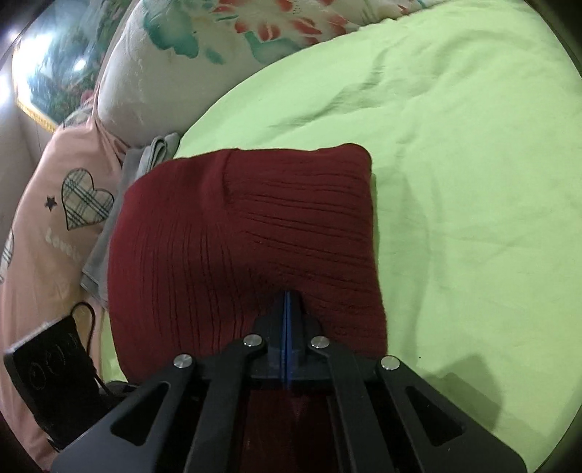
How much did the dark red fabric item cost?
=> Can't tell from the photo.
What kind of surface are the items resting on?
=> They are resting on a pale green fabric sheet.
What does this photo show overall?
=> A dark red piece of fabric lies in the middle of a pale green sheet, with black gripper parts reaching in from the bottom. Other fabrics are bunched up at the upper left, including a grey piece, a pinkish one with a heart patch, and a light one with a floral print.
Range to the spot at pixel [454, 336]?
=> 77 millimeters
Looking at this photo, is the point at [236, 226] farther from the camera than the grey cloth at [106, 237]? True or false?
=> false
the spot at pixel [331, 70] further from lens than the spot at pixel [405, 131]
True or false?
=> true
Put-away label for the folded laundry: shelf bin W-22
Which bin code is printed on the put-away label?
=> W-22
